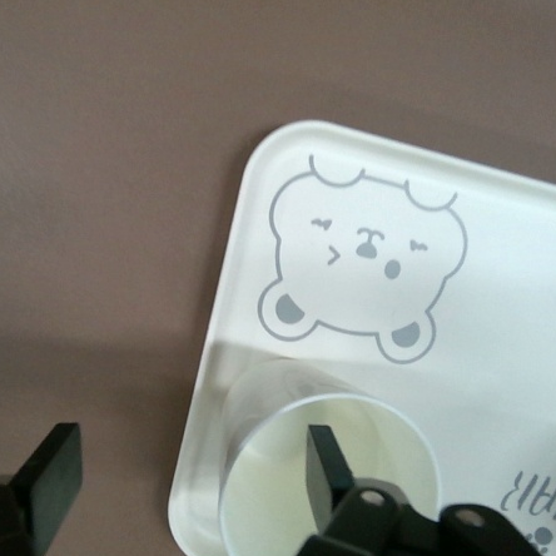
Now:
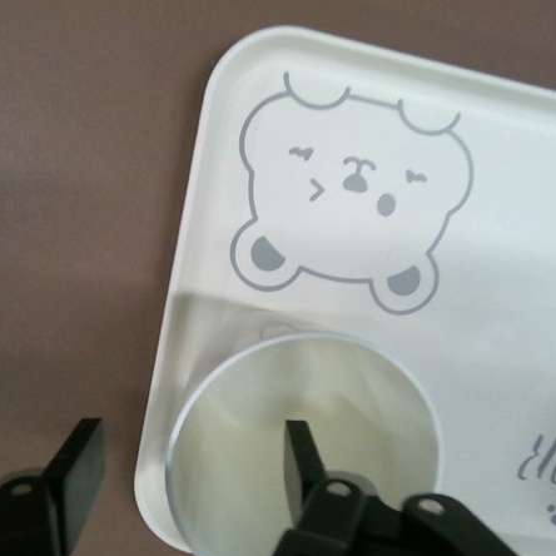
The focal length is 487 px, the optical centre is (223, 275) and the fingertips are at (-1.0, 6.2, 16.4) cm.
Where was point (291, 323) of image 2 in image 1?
[308, 370]
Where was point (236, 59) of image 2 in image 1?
[272, 145]
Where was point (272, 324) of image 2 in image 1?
[292, 372]
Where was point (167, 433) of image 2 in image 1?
[196, 464]
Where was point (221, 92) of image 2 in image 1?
[257, 171]
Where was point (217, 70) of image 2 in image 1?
[256, 154]
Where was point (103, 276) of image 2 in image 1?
[147, 324]
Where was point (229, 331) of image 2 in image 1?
[256, 376]
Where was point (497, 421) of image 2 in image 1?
[484, 458]
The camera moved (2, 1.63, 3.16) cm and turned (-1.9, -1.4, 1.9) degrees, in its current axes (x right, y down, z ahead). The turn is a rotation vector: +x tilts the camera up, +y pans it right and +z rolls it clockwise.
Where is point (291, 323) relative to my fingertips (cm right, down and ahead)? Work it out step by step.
Match in image 1: (308, 370)
Lens distortion: small
Corrected for the turn = (308, 370) rotated by (1.9, 1.4, -1.9) degrees = (323, 351)
Shift in x = 323 - 291 = 32 px
Pixels from centre = 323 - 223 = 100 px
Depth = (focal length * move right - pixels from centre * move ahead) / shift = (487 * 2 - 100 * 3.16) / 32 = (974 - 316) / 32 = 658 / 32 = 20.6 cm
Right of the camera = (x - centre x) * depth / focal length = (291 - 223) * 20.6 / 487 = 2.9 cm
Down from the camera = (y - centre y) * depth / focal length = (323 - 275) * 20.6 / 487 = 2.0 cm
From the fingertips = (right, down, depth) - fingertips = (2.9, 2.0, 20.6) - (-1.0, 6.2, 16.4) = (3.9, -4.2, 4.2) cm
Between the fingers? no
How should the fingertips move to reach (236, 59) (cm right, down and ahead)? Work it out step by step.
Match in image 1: (272, 145)
Lens distortion: small
Corrected for the turn = (272, 145) rotated by (1.9, 1.4, -1.9) degrees = (280, 125)
Shift in y = 125 - 59 = 66 px
Pixels from centre = 125 - 275 = -150 px
Depth = (focal length * move down - pixels from centre * move ahead) / shift = (487 * 1.63 - (-150) * 3.16) / 66 = (793.81 - (-474)) / 66 = 1267.81 / 66 = 19.2 cm
Right of the camera = (x - centre x) * depth / focal length = (236 - 223) * 19.2 / 487 = 0.5 cm
Down from the camera = (y - centre y) * depth / focal length = (59 - 275) * 19.2 / 487 = -8.5 cm
From the fingertips = (right, down, depth) - fingertips = (0.5, -8.5, 19.2) - (-1.0, 6.2, 16.4) = (1.5, -14.7, 2.8) cm
Between the fingers? no
